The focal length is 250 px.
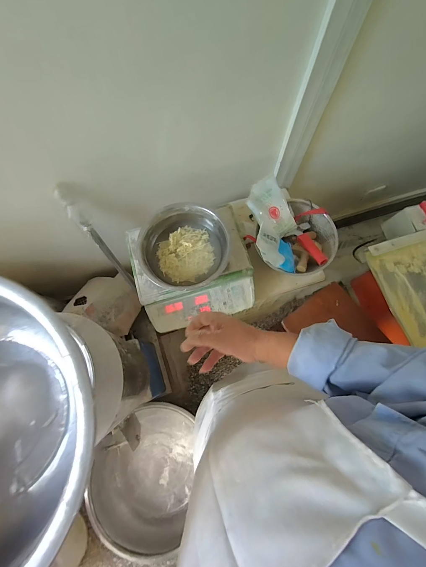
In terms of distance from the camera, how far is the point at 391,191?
1.307 m

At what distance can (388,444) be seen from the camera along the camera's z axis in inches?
7.85

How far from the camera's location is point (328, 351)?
0.325 meters

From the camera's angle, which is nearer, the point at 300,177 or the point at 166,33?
the point at 166,33

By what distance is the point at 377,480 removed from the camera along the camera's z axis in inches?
6.99

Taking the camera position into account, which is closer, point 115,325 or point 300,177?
point 115,325

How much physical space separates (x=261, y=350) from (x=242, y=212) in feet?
1.996

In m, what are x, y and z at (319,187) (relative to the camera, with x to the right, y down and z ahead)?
(0.681, -0.612, 1.594)

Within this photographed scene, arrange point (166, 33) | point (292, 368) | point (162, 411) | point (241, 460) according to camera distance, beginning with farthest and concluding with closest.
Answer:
point (162, 411), point (166, 33), point (292, 368), point (241, 460)

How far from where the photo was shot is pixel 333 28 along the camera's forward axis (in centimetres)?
45.2

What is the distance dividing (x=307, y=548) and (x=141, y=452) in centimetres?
127.6

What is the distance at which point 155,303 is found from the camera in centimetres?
70.0

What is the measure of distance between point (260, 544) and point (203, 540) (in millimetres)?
72

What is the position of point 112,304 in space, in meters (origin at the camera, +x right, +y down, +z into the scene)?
(-0.403, 0.085, 1.002)

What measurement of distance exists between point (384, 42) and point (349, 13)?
97.4 cm

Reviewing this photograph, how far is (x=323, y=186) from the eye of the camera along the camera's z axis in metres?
1.578

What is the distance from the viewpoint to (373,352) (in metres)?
0.318

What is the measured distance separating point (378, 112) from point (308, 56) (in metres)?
1.004

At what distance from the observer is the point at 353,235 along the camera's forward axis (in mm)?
1408

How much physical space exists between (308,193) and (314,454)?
66.89 inches

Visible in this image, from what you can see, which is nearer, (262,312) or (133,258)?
(133,258)

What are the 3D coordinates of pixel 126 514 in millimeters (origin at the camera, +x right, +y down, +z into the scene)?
(-365, 979, 1059)

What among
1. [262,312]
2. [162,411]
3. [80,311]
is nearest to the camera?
[80,311]
